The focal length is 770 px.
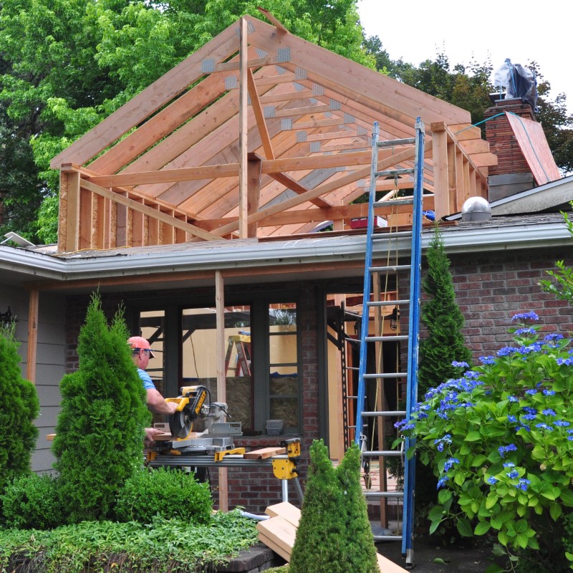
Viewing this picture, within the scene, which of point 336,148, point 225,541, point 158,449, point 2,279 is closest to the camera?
point 225,541

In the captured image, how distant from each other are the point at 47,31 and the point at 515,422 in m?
19.4

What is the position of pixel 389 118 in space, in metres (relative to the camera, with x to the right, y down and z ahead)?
(1.45, -2.37, 10.93)

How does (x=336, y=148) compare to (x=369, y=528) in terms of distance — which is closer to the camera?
(x=369, y=528)

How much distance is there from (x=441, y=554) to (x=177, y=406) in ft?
8.65

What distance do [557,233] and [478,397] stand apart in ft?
6.66

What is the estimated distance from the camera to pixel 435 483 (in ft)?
22.4

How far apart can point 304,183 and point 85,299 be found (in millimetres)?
5360

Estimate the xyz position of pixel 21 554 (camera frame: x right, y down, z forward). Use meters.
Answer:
(-1.75, 1.77, 5.09)

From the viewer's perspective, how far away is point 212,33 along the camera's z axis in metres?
19.1

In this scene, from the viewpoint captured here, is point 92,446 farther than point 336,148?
No

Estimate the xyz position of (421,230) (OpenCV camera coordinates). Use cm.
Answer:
(129, -54, 739)

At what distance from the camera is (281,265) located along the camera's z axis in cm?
812

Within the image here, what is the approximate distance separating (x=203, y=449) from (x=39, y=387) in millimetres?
4144

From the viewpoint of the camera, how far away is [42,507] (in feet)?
18.0

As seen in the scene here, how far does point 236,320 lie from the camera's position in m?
9.87

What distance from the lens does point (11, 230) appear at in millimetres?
21672

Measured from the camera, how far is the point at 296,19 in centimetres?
1861

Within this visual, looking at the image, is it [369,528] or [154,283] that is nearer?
[369,528]

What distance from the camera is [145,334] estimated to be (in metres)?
10.1

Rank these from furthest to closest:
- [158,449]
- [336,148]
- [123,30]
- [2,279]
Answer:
[123,30] > [336,148] > [2,279] > [158,449]

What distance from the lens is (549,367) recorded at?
564cm

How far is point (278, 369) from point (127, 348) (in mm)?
3956
